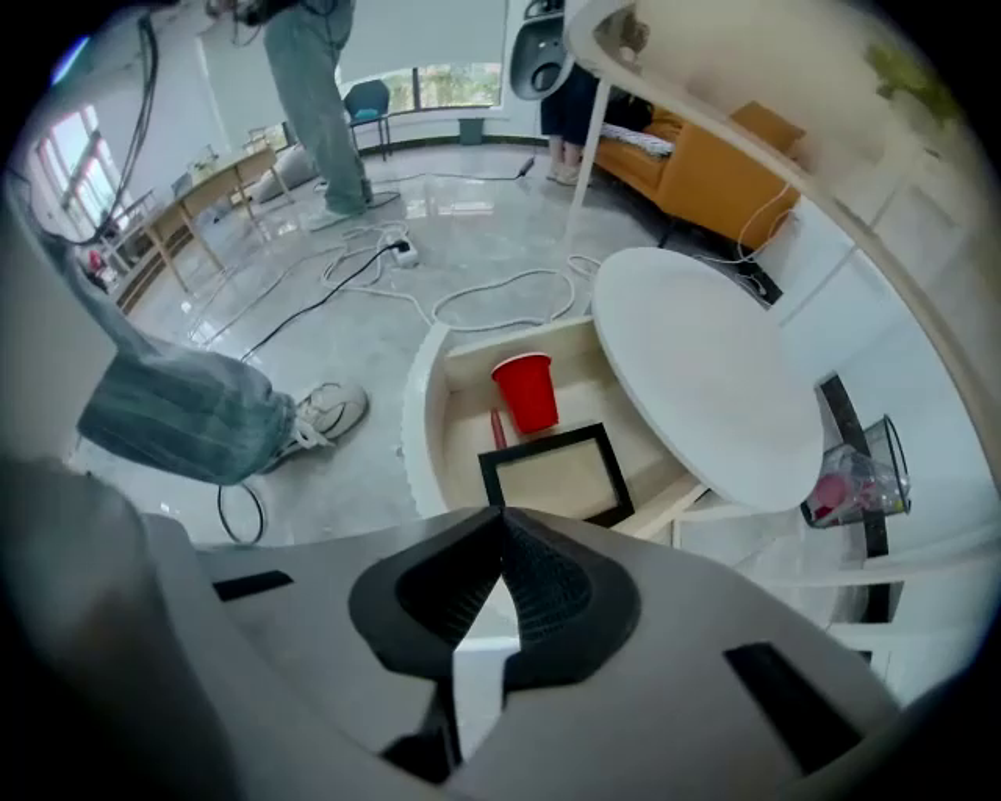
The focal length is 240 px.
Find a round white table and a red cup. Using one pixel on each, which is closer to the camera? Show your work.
Round white table: pixel (703, 376), depth: about 22.4 cm
Red cup: pixel (527, 390), depth: about 26.4 cm
Compare the depths: 22.4 < 26.4
Closer to the camera: round white table
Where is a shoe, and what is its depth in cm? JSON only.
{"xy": [321, 413], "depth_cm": 32.5}
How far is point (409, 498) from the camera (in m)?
0.326
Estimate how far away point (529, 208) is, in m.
0.826
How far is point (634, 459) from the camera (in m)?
0.273
